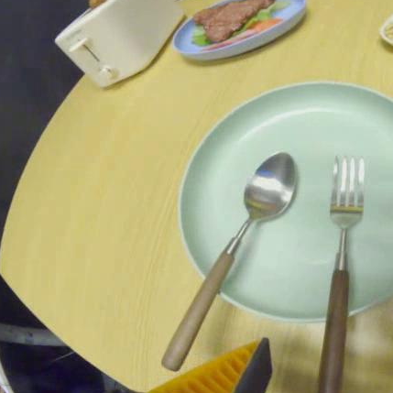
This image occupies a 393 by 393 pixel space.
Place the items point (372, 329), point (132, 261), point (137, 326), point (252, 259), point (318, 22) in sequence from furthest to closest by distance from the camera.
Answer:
1. point (318, 22)
2. point (132, 261)
3. point (137, 326)
4. point (252, 259)
5. point (372, 329)

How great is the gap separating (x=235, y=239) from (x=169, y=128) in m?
0.193

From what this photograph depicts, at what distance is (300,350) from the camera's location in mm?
174

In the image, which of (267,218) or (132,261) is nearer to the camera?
(267,218)

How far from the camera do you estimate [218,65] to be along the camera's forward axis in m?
0.361

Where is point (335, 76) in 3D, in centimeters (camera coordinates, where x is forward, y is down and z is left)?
(26.3, -14.9, -13.1)

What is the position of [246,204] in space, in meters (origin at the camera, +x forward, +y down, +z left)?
(0.231, 0.007, -0.039)

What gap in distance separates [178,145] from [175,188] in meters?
0.058

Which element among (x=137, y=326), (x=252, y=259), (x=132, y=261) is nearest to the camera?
(x=252, y=259)

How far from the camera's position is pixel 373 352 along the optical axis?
5.77 inches

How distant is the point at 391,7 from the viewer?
0.951ft

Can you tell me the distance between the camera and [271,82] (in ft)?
0.982

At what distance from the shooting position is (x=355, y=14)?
1.020ft

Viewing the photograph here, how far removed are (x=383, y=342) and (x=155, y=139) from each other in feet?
1.044

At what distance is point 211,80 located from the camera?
349mm

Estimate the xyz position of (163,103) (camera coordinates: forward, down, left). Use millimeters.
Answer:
(371, -133, 54)

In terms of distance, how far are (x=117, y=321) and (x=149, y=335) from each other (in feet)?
0.151

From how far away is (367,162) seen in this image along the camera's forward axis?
0.654ft

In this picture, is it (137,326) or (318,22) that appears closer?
(137,326)

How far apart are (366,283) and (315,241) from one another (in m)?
0.052

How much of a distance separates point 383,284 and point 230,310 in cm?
11.8

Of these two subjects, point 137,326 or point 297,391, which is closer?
point 297,391

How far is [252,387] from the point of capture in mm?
102
